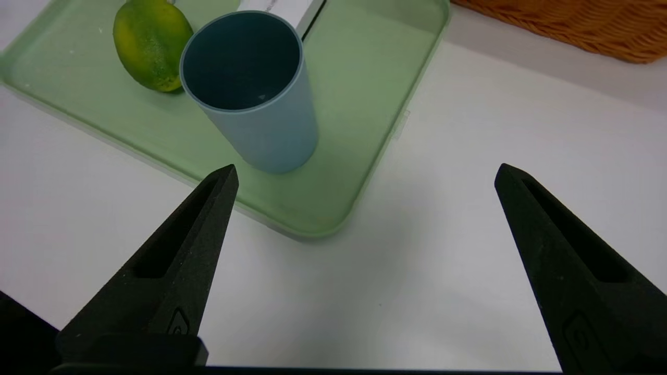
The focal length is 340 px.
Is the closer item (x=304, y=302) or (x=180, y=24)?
(x=304, y=302)

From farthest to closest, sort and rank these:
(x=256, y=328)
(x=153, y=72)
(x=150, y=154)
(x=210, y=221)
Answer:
1. (x=150, y=154)
2. (x=153, y=72)
3. (x=256, y=328)
4. (x=210, y=221)

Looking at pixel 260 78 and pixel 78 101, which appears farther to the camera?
pixel 78 101

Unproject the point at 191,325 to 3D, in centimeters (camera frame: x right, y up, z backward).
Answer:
(-3.5, -3.3, -8.0)

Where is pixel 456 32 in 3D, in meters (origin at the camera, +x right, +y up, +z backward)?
(0.115, 0.151, -0.321)

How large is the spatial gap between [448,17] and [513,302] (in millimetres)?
256

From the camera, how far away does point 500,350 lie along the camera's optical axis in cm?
23.0

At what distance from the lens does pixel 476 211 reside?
0.26 m

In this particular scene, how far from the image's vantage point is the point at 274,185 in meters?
0.28

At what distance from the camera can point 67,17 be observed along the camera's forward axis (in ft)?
1.17

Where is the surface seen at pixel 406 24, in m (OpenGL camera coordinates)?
(0.068, 0.160, -0.324)

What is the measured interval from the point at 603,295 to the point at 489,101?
259mm

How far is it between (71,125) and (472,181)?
36.4 centimetres

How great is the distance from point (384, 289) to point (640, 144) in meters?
0.24

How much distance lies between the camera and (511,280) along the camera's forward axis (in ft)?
0.80

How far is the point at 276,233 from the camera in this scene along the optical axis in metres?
0.27

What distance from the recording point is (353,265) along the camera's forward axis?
256mm

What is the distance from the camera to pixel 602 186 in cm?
26.3

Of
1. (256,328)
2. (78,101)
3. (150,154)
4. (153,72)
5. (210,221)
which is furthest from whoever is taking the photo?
(78,101)

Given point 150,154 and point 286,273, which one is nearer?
point 286,273

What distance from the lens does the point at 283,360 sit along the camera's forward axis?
9.34 inches

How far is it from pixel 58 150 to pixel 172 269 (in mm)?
322

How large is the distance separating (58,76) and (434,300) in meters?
0.41
